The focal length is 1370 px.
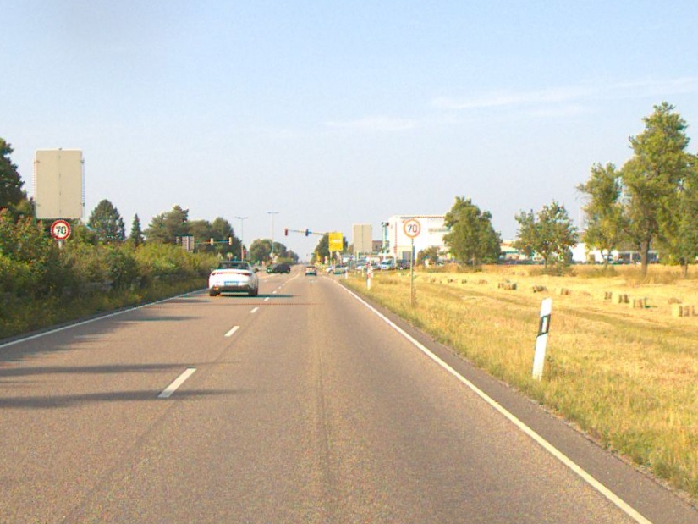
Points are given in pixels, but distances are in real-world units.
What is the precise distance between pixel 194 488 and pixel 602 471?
3.06 meters

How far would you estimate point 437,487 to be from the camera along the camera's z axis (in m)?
9.26

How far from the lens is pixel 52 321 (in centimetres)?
2954

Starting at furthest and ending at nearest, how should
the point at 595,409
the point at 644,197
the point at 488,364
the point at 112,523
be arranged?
the point at 644,197 > the point at 488,364 > the point at 595,409 > the point at 112,523

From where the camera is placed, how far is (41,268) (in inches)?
1243

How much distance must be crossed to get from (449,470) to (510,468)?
46cm

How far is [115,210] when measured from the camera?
1656 inches

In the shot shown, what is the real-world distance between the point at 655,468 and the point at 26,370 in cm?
1033

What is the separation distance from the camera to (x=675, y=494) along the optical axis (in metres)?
9.06

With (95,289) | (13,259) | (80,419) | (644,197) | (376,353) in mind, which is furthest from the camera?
(644,197)

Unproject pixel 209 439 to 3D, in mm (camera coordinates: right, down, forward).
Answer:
(-1189, 1441, 11617)

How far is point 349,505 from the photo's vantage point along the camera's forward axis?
8.51 meters

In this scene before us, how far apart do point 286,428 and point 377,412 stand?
1.58m

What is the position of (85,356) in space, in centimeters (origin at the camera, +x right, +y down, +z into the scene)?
(-402, 138, 2082)

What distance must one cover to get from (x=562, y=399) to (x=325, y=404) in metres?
2.64

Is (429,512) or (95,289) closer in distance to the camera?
(429,512)

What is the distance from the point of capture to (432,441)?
37.7 ft

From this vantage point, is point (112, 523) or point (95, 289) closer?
point (112, 523)

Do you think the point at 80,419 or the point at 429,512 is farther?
the point at 80,419

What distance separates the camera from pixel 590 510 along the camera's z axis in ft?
27.9

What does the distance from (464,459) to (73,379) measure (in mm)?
7745

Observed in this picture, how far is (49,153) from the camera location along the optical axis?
4201cm

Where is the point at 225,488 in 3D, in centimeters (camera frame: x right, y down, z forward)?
(-83, 144, 916)
